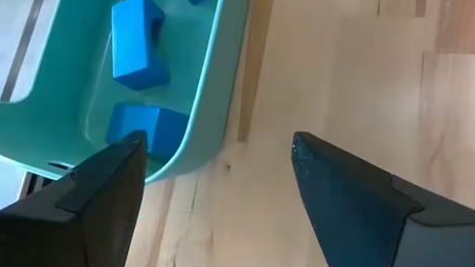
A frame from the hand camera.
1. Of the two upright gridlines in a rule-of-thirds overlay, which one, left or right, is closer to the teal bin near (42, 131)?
left
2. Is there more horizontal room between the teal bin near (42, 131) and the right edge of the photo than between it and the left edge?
yes
